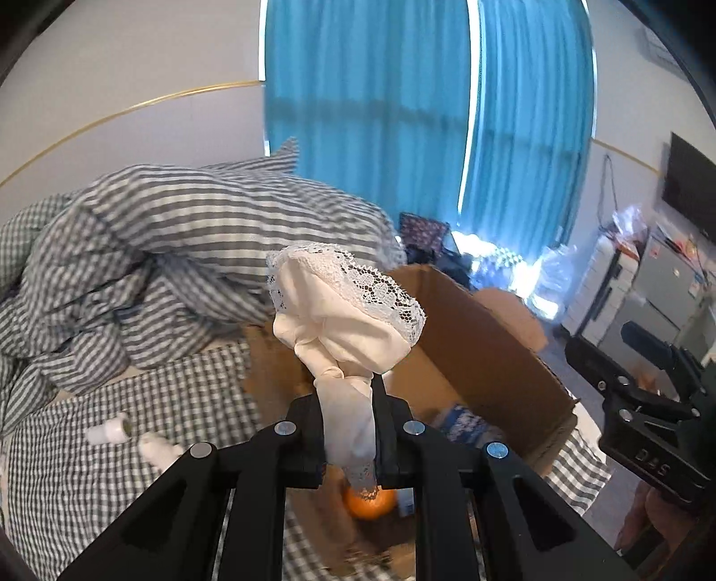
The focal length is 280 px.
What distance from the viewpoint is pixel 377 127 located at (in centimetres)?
139.4

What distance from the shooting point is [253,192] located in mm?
319

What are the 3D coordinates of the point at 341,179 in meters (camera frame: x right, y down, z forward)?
(-0.035, -0.732, 1.489)

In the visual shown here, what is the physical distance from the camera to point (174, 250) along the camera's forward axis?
296 mm

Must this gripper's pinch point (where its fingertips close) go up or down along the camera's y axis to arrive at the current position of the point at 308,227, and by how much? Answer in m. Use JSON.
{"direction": "up", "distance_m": 0.131}

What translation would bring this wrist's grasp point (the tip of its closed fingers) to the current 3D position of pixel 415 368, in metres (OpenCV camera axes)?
(0.106, 0.062, 0.283)

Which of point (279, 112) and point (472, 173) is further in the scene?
point (472, 173)

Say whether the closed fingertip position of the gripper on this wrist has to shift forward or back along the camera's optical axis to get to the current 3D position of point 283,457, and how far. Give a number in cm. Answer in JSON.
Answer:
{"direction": "back", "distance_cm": 6.0}

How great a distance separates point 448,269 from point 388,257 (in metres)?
1.487

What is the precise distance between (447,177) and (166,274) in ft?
6.819

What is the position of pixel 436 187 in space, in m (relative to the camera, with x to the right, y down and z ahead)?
(0.679, -0.909, 1.908)

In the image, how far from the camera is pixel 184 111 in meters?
0.799

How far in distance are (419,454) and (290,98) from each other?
1.479m

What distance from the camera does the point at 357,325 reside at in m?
0.091

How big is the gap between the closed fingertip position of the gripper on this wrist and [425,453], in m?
0.067

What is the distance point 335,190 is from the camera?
465mm

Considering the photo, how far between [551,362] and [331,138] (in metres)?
1.685

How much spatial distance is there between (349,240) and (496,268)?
4.836ft

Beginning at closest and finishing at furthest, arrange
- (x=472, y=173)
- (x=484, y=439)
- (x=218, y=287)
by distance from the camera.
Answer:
(x=484, y=439), (x=218, y=287), (x=472, y=173)

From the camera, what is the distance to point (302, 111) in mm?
1125

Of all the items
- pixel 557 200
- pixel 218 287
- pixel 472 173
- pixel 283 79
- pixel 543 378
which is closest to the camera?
pixel 543 378

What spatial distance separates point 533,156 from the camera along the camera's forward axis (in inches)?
55.71

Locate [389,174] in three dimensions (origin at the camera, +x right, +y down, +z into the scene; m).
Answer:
(0.272, -0.860, 1.658)

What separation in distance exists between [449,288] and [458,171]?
2.007 metres

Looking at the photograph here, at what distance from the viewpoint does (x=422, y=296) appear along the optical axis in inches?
15.57

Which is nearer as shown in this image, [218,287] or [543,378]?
[543,378]

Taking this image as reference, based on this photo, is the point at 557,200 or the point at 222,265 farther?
the point at 557,200
